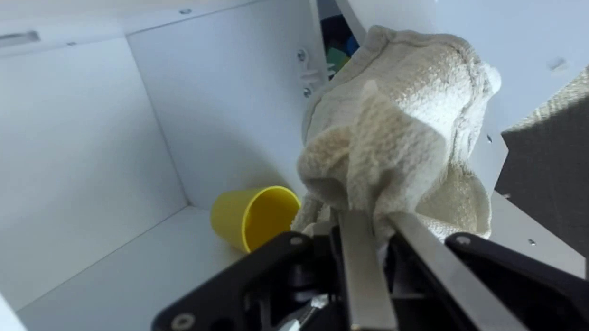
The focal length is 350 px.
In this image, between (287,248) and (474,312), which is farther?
(287,248)

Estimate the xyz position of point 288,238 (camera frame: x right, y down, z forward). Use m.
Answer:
(-0.002, 0.025, 0.118)

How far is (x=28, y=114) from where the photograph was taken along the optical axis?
0.356 metres

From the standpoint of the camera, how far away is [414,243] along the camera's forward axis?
107mm

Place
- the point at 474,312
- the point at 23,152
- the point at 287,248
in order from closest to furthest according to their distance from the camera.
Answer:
the point at 474,312 → the point at 287,248 → the point at 23,152

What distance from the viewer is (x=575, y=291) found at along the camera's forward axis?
0.313 ft

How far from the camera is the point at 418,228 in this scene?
0.114 meters

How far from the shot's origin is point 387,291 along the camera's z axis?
0.086 meters

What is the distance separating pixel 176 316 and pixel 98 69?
392mm

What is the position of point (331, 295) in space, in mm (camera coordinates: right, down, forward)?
(13, 46, 123)

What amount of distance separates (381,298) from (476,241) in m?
0.057

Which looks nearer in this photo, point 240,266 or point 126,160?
point 240,266

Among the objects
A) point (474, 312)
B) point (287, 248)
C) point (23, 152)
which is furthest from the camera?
point (23, 152)

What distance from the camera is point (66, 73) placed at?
14.66 inches

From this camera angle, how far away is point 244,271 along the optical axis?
0.328 feet

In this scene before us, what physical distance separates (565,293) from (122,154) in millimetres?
435

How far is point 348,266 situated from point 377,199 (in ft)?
0.111

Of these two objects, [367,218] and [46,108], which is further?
[46,108]

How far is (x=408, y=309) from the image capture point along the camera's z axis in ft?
0.278

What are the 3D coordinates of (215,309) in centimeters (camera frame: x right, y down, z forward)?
(-1.9, 3.5, 8.5)

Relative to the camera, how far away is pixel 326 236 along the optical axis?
0.426 feet
